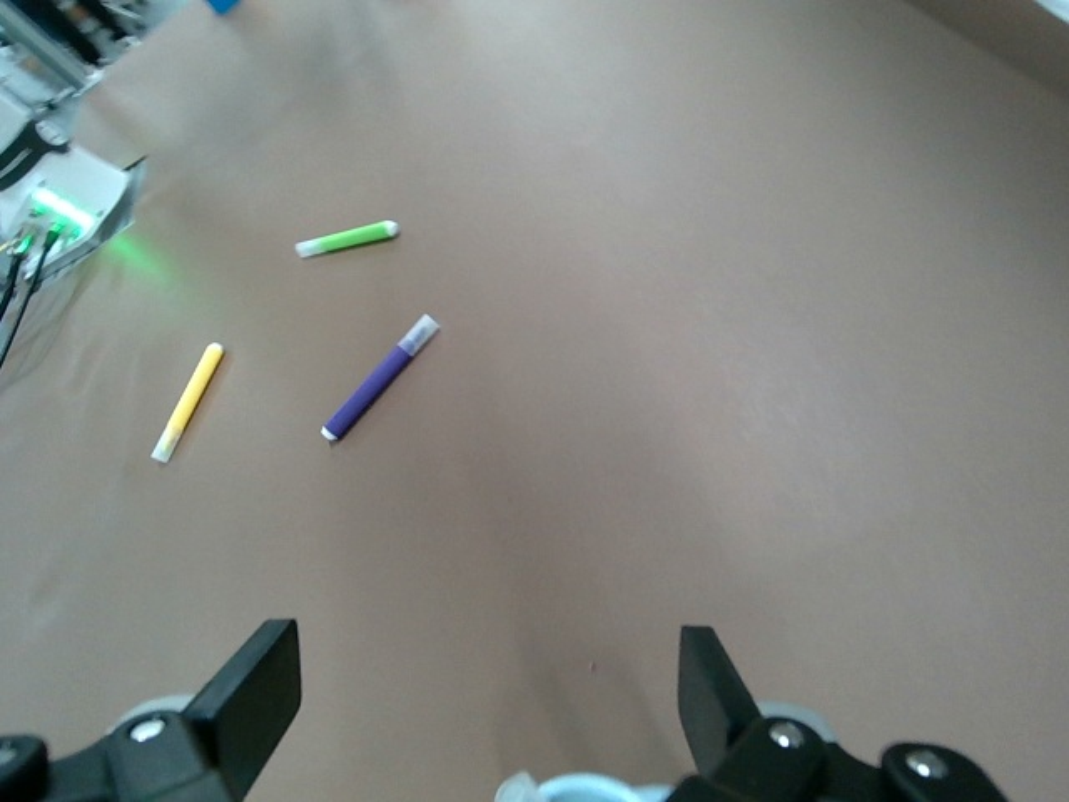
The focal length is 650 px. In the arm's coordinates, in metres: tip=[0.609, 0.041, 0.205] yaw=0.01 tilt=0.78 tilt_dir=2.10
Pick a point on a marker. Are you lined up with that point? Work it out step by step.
Marker: at (425, 329)
Where the gripper would land, going straight down: (699, 708)
Error right in the picture ≈ -0.185 m
Error up in the picture ≈ 0.299 m
Picture right, in the arm's axes = (cos(yaw), sin(yaw)) = (cos(0.01), sin(0.01)) = (1.000, 0.010)
Picture up, in the arm's axes = (-sin(yaw), cos(yaw)) = (-0.010, 1.000)
Move = error right × picture right + error up × picture up = -0.185 × (1.000, 0.010) + 0.299 × (-0.010, 1.000) = (-0.188, 0.297) m
New position = tip + move = (0.609, 0.041) + (-0.188, 0.297) = (0.421, 0.338) m
Length of the move = √((-0.188)² + 0.297²) = 0.352 m
Lined up (within 0.02 m)? 0.352 ≥ 0.02, so no
